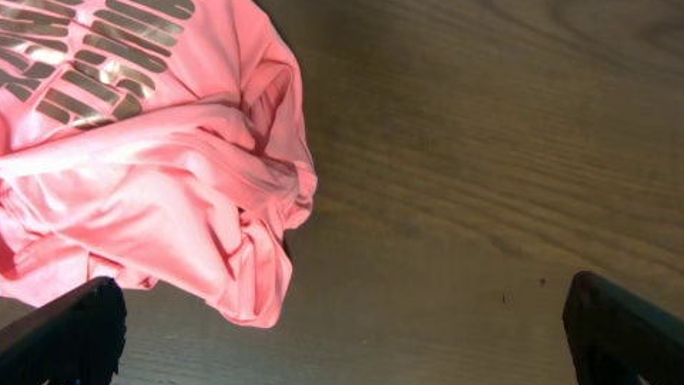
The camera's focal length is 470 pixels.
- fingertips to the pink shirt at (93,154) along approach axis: 19.7 cm
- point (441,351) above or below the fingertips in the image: Below
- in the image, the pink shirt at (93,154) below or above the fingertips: Above
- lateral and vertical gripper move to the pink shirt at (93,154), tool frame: Left: 16.0 cm and down: 7.4 cm
